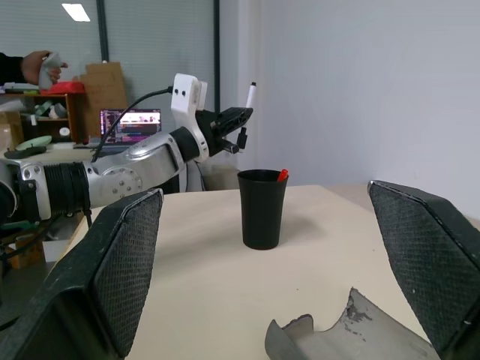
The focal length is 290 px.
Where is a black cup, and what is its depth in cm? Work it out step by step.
Pixel: (257, 206)
Opposite edges: (241, 209), (281, 209)
Size in pixels = 281 - 241 = 40 px
Actual size ~ 6.3 cm
Depth = focal length * actual size / size in pixels = 290 * 6.3 / 40 = 45.7 cm
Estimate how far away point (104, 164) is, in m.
0.35
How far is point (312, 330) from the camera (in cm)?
29.1
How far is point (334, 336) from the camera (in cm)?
28.8
